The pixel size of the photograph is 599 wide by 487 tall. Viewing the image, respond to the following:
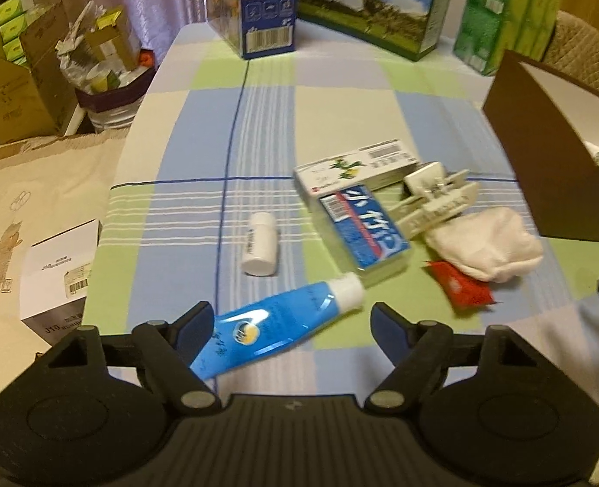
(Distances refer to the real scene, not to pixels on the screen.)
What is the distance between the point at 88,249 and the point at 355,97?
1.345ft

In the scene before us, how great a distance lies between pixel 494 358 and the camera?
0.233 ft

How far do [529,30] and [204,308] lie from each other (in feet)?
2.472

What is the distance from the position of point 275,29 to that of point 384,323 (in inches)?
18.69

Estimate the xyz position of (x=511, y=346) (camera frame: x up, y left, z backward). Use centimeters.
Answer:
(-3.1, -6.3, -7.7)

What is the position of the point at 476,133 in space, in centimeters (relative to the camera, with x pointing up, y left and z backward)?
(15.5, -25.5, -39.3)

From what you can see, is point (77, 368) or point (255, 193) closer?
point (77, 368)

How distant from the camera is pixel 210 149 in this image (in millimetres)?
337

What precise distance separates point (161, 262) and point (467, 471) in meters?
0.269

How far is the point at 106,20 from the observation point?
667mm

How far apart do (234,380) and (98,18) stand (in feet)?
3.662

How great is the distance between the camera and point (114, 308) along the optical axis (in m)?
0.235

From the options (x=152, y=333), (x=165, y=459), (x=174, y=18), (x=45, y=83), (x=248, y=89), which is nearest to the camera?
(x=165, y=459)

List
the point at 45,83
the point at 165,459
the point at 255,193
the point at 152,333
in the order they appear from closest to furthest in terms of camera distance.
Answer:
the point at 165,459 → the point at 152,333 → the point at 255,193 → the point at 45,83

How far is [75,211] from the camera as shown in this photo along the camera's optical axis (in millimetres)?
603

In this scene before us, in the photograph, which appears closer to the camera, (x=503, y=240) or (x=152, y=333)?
(x=152, y=333)

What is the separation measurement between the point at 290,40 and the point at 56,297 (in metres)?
0.505

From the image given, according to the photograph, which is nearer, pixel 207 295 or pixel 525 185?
pixel 207 295

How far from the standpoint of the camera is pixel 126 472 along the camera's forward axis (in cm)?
3.8

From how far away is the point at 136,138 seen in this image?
13.37 inches

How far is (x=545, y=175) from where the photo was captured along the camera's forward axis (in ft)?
0.942

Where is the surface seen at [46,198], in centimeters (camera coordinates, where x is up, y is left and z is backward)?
(10.5, 63.0, -61.8)

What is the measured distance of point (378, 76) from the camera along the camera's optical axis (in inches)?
17.55
